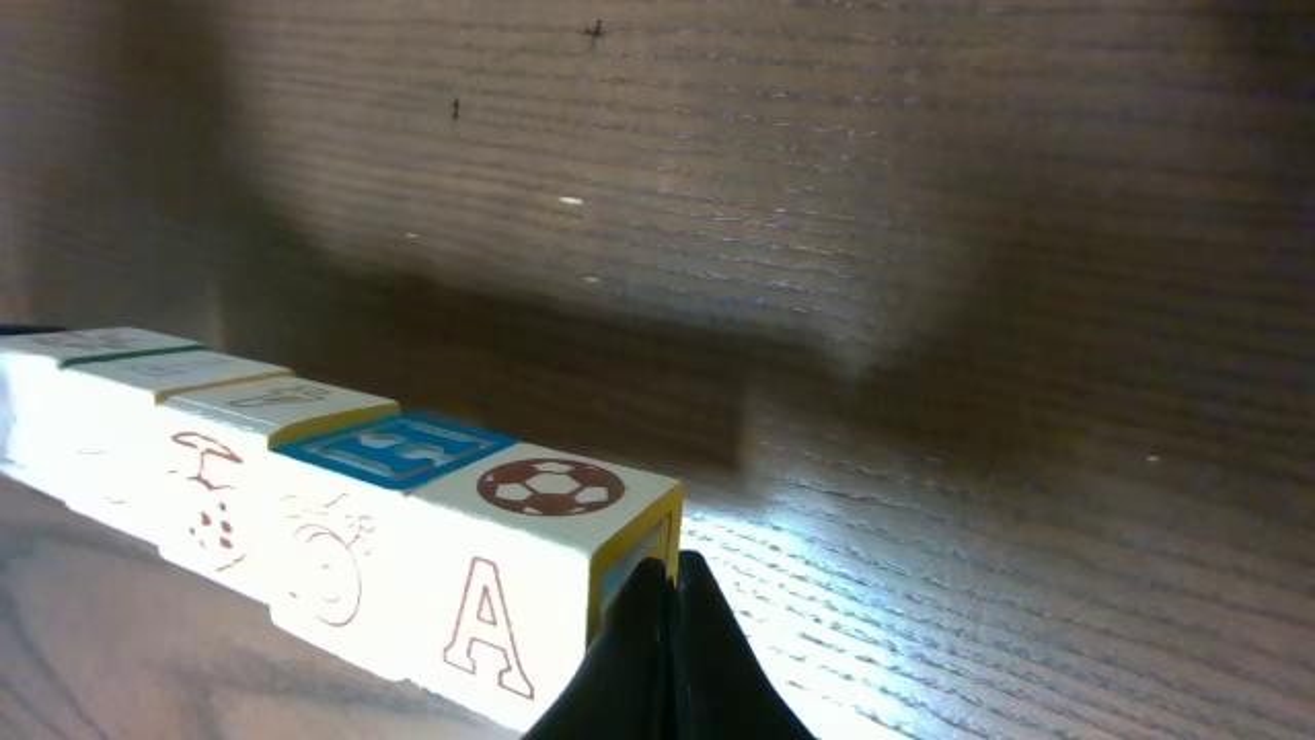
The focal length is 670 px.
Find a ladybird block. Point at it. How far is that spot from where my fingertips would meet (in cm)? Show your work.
Where the fingertips would meet: pixel (649, 612), depth ≈ 9.5 cm
Ladybird block: pixel (350, 471), depth ≈ 10.2 cm
Ahead = object depth - fingertip depth = 10.2 - 9.5 = 0.7 cm
Right of the fingertips ≈ -4.6 cm
Down from the fingertips ≈ -1.9 cm
Distance = √(ahead² + right² + down²) = √(0.7² + (-4.6)² + (-1.9)²) = 5.0 cm
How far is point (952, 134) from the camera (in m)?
0.116
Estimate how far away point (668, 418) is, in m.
0.139
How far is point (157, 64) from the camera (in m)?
0.192
